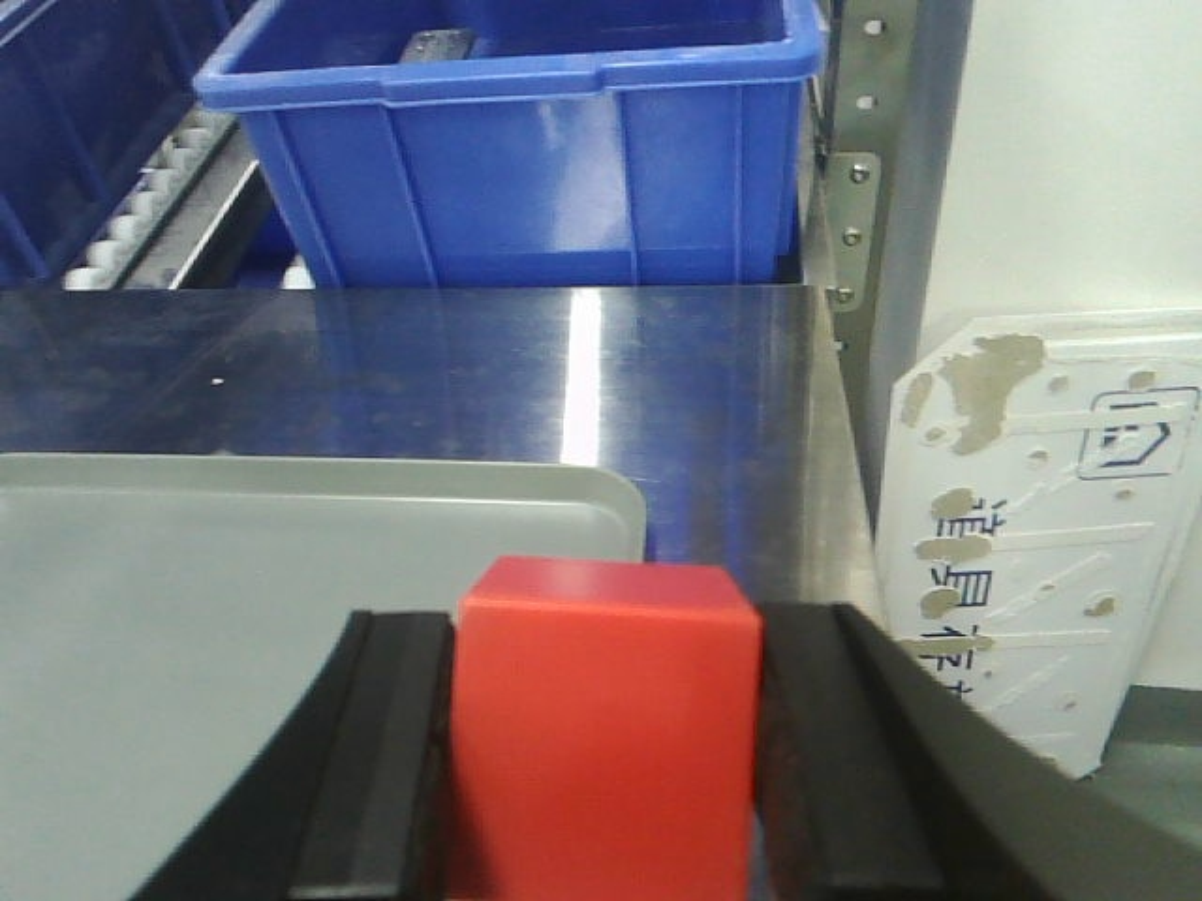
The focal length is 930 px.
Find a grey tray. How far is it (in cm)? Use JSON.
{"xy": [284, 584], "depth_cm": 38.9}
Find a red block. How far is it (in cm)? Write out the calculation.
Pixel: (601, 721)
Endpoints: (450, 727), (753, 734)
Apparent size = √((753 − 450)² + (734 − 727)²) = 303 px
True size ≈ 3.2 cm
Distance = focal length × true size ÷ apparent size = 930 × 3.2 ÷ 303 = 9.8 cm
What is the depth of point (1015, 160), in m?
0.727
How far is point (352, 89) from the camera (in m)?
0.505
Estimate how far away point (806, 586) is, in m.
0.370
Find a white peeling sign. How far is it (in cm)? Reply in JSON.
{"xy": [1043, 528], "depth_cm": 92.9}
